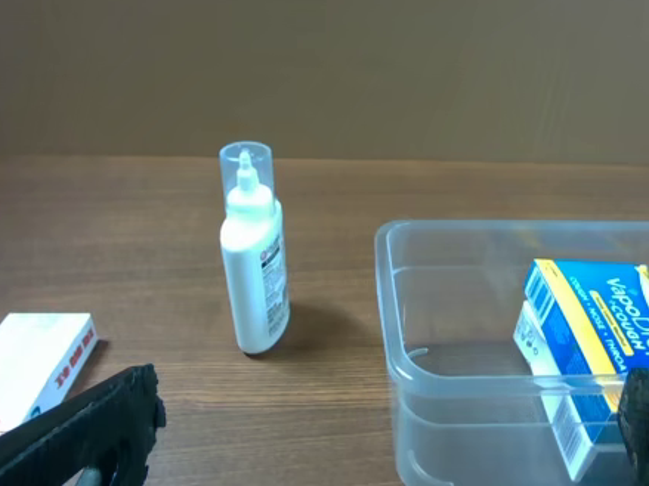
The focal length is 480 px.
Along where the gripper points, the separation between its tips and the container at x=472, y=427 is eight centimetres.
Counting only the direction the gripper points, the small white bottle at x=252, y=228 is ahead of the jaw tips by eighteen centimetres.
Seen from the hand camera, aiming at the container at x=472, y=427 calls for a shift down.
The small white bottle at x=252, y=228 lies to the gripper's left.
